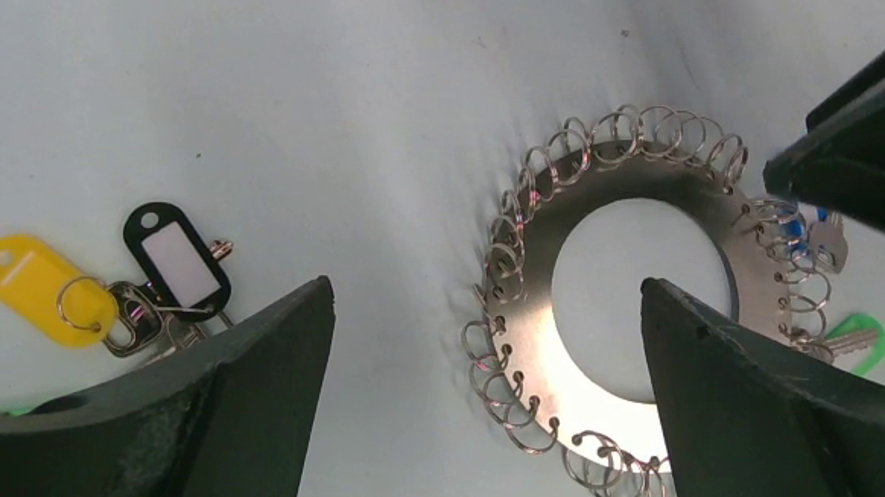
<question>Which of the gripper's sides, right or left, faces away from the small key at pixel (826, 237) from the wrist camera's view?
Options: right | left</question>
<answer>left</answer>
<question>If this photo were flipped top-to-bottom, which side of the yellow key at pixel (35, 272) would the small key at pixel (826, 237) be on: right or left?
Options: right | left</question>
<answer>right</answer>
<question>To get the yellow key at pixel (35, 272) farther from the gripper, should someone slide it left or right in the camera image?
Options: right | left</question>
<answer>left</answer>
